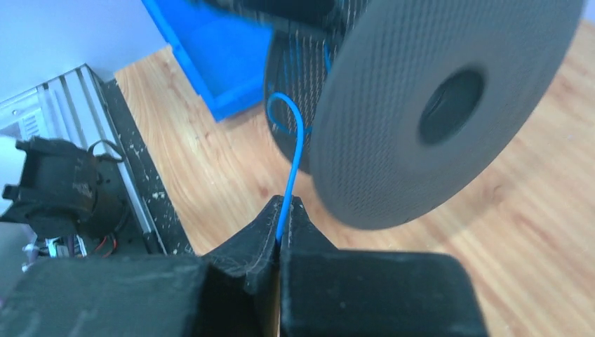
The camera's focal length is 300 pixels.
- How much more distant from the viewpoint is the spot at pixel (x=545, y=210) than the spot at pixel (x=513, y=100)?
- Close to 0.160 m.
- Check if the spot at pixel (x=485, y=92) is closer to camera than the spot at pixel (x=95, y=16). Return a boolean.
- True
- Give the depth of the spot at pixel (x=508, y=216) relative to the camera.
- Around 0.366 m.
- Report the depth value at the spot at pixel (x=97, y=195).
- Estimated at 0.346 m.
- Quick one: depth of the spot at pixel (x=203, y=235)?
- 0.390 m.
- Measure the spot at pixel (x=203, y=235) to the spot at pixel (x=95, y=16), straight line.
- Straight line: 0.401 m.
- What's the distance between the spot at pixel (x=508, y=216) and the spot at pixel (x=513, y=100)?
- It's about 0.223 m.
